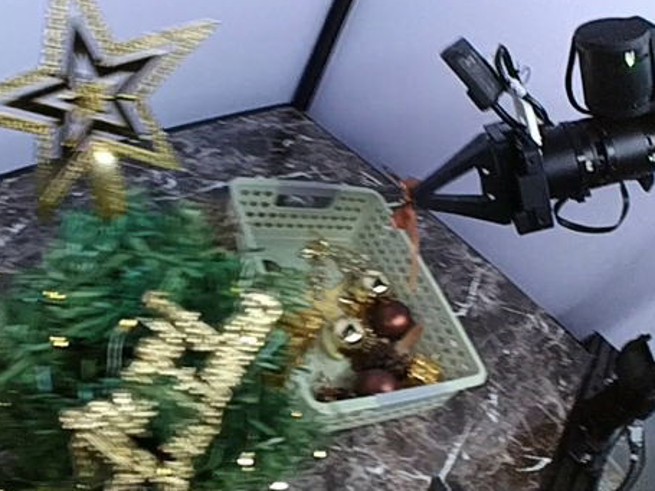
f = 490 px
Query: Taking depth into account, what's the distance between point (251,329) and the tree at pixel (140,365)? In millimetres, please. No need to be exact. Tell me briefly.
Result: That's roughly 40 millimetres.
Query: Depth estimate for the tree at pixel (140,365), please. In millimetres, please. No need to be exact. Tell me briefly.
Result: 152 millimetres, roughly.
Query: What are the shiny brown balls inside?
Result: The shiny brown balls are in a pale plastic basket with holes in its sides.
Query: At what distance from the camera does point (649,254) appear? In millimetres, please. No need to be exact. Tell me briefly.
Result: Roughly 694 millimetres.
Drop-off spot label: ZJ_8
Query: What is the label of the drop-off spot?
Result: ZJ_8
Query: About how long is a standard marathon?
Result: About 42.2 kilometres
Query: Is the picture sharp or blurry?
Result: Somewhat blurry
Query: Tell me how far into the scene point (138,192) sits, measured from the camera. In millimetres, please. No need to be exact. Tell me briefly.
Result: Its depth is about 594 millimetres.
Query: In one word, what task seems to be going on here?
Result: Decorating
